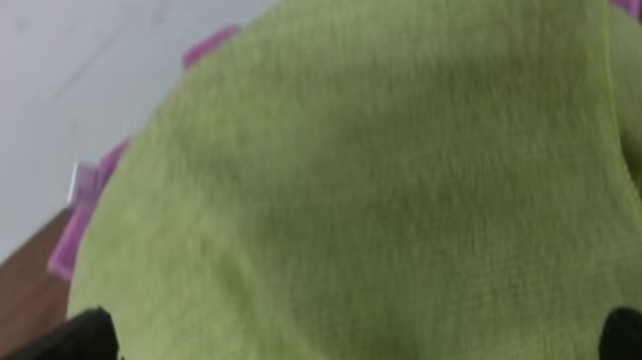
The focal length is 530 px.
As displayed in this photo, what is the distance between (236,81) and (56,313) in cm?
25.9

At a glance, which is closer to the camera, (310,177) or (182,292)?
(310,177)

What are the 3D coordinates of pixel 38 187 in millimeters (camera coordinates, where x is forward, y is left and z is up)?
(387, 200, -5)

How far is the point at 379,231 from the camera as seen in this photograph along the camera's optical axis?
0.547 ft

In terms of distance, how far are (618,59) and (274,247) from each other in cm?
12.5

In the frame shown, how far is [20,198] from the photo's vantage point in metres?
0.388

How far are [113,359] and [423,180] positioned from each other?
10.0 centimetres

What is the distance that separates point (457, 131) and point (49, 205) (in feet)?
1.109

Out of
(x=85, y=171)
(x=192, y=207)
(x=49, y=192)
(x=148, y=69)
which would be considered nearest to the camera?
(x=192, y=207)

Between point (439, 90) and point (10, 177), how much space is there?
33.0 centimetres

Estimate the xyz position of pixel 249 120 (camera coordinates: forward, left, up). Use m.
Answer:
(0.174, 0.023, 0.020)

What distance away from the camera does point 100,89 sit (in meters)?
0.361

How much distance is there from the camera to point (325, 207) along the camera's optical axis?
170 millimetres

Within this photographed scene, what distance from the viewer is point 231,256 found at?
175 mm

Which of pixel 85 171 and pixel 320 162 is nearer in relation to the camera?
pixel 320 162

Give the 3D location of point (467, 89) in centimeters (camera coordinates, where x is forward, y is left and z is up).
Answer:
(16.0, -4.5, 2.8)

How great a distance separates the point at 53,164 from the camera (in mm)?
382

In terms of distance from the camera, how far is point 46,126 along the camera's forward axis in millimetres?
364

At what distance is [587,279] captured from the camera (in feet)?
0.491

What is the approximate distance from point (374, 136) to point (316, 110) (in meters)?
0.020

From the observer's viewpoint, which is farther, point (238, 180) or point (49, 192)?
point (49, 192)

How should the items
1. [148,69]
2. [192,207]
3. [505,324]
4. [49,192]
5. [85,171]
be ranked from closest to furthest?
[505,324] → [192,207] → [85,171] → [148,69] → [49,192]

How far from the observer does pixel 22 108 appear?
34.9 cm
